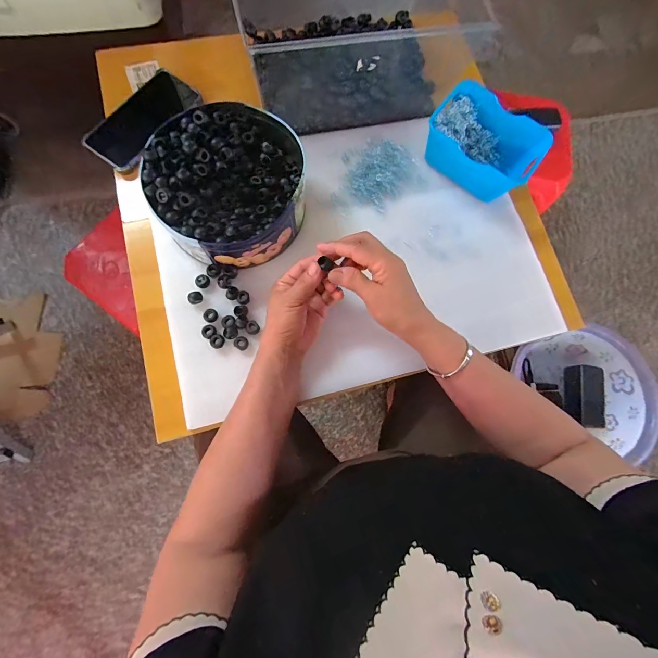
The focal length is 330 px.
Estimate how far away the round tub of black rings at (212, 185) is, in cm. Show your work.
Edges: (223, 101), (223, 264)
True size ≈ 20.6 cm
Size in the image = 264 - 101 = 163 px
Depth = focal length × true size / size in the image = 330 × 20.6 / 163 = 41.7 cm
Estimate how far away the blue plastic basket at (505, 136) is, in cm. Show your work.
Edges: (434, 111), (532, 175)
True size ≈ 16.5 cm
Size in the image = √((532 - 434)² + (175 - 111)²) = 117 px
Depth = focal length × true size / size in the image = 330 × 16.5 / 117 = 46.5 cm
